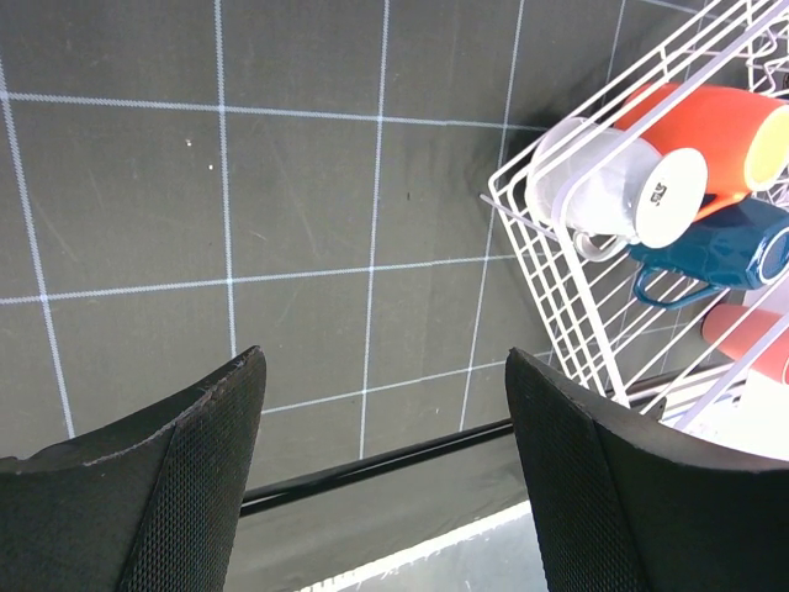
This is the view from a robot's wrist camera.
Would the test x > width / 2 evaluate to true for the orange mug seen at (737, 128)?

yes

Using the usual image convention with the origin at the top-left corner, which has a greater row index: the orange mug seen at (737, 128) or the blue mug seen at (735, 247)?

the blue mug

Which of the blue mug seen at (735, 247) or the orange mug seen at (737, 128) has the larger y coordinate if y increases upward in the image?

the orange mug

